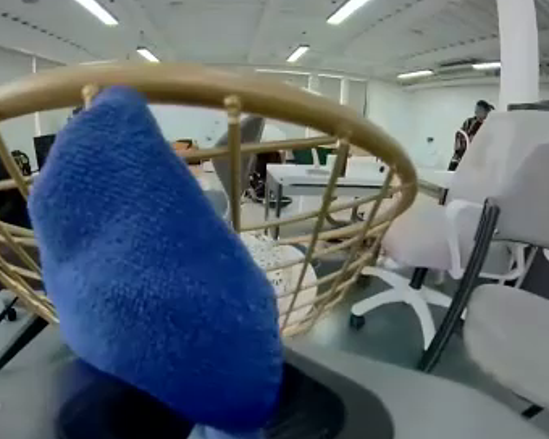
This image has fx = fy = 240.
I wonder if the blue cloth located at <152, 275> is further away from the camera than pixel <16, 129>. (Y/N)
N
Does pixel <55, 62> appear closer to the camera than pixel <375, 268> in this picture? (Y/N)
N
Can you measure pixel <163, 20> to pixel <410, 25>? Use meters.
4.0 m
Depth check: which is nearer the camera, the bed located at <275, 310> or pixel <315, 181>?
not in the image
